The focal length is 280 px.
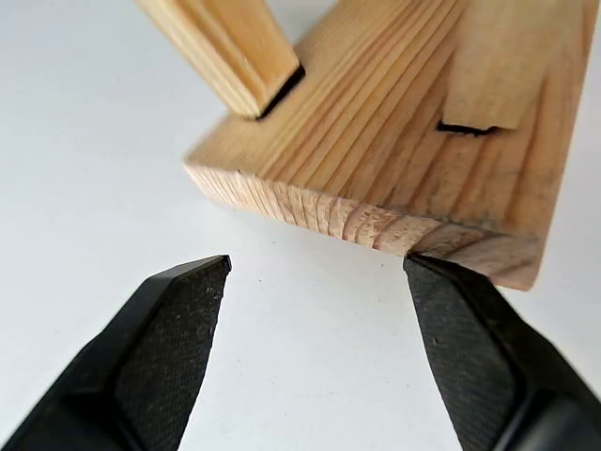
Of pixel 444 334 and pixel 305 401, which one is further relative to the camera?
pixel 305 401

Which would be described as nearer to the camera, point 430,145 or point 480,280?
point 480,280

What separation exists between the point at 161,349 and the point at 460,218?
0.08m

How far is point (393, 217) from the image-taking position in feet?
0.28

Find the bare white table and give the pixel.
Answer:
[84, 141]

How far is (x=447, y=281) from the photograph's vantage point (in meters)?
0.07

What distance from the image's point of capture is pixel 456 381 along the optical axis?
0.07 meters

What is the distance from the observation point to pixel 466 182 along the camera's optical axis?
0.271ft

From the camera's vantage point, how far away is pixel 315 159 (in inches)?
4.09

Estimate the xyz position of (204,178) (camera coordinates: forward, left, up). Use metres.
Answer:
(0.130, 0.048, 0.030)

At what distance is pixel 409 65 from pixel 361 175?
6.9 cm

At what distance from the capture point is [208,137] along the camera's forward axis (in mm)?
129

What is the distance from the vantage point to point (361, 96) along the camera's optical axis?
0.384 feet

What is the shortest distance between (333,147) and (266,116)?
0.04m

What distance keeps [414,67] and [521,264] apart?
94 mm

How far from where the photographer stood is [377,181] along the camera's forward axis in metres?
0.09

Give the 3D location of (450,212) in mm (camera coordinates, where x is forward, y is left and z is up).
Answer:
(80, -40, 9)

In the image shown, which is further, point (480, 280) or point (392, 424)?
point (392, 424)
